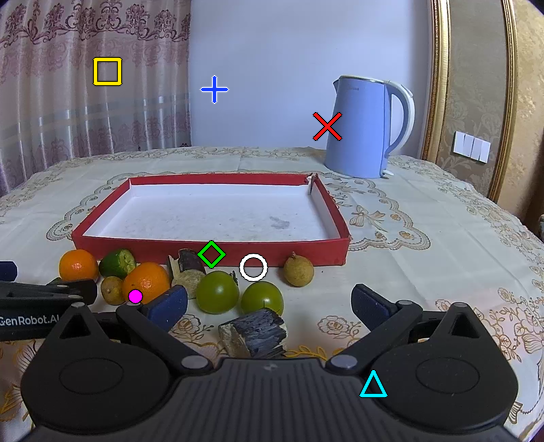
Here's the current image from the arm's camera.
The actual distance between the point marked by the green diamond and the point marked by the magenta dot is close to 8.7cm.
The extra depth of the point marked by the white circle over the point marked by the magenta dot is 8.1cm.
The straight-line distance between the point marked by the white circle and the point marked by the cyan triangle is 21.5cm.
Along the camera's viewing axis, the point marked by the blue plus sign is 119.4cm out.
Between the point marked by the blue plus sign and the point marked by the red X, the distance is 63.4cm.
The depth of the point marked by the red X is 110.5cm.
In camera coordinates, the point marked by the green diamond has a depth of 24.2cm.
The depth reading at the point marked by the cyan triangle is 4.6cm.
